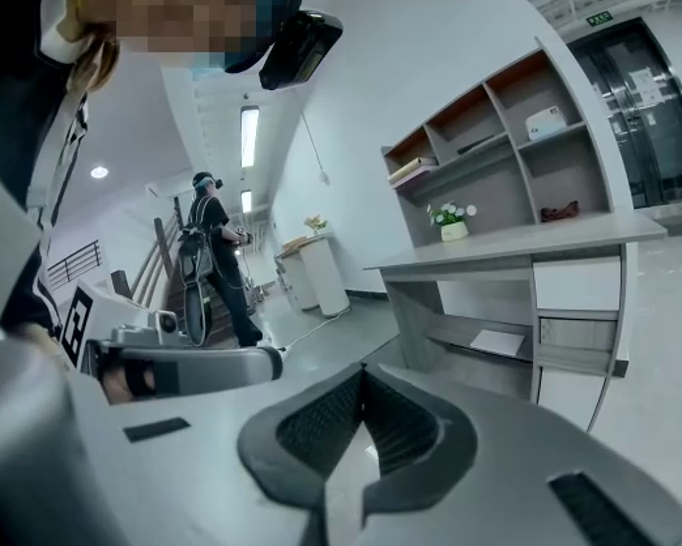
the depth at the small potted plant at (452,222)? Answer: 0.84 metres
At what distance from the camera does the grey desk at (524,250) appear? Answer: 0.33 metres
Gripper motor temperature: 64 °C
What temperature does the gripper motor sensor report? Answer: 64 °C
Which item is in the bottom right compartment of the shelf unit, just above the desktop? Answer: A dark reddish-brown object
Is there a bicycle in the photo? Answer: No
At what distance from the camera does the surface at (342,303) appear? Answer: 1.95 metres
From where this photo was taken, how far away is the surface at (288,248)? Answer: 2.30 metres
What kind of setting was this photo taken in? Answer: An indoor hallway or lobby
